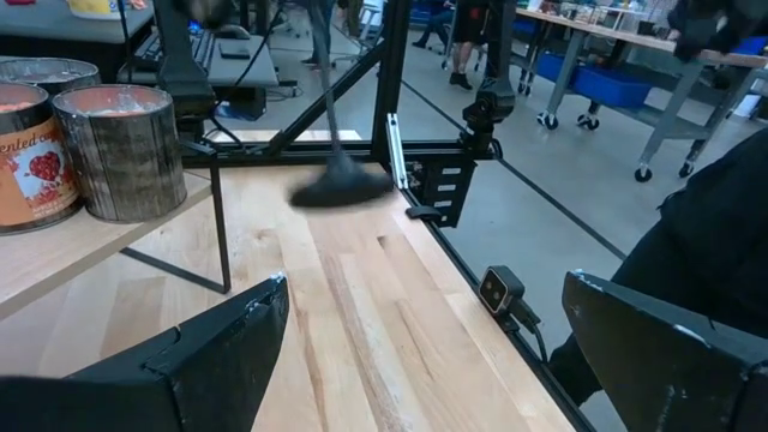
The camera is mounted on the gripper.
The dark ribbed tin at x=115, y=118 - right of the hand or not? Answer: No.
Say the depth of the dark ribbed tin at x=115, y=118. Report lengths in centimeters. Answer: Approximately 27 cm.
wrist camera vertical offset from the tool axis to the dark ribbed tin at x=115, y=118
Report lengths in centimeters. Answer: Up: 3 cm.
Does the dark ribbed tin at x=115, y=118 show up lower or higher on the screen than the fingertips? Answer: Higher.
